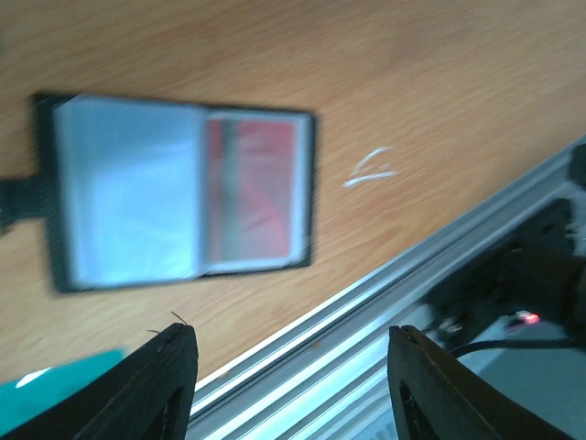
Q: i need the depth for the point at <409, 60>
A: 25.7 cm
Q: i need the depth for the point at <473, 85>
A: 28.8 cm
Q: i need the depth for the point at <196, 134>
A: 19.5 cm
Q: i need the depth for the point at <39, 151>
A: 17.3 cm
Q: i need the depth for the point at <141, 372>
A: 6.8 cm
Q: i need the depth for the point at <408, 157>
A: 27.3 cm
